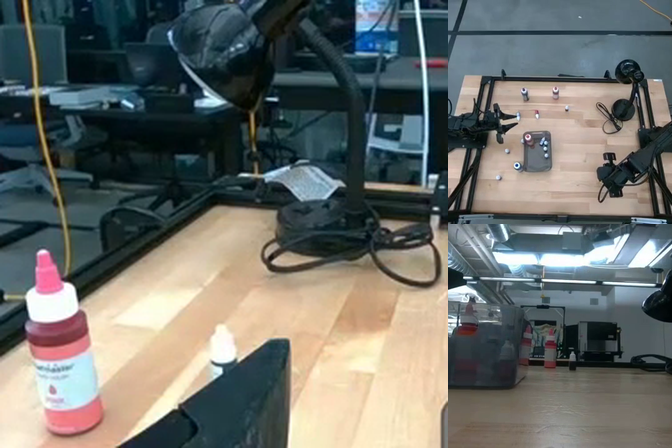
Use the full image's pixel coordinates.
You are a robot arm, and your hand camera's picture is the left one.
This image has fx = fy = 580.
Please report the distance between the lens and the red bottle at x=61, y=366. About 0.36 m.
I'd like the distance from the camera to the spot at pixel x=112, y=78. 3.44 m or so.
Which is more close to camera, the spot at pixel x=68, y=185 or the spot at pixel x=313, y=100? The spot at pixel x=313, y=100 is nearer the lens.
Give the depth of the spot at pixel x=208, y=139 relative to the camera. Close to 2.41 m.
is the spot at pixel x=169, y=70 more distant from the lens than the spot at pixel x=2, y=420 Yes
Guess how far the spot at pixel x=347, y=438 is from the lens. About 0.35 m from the camera.
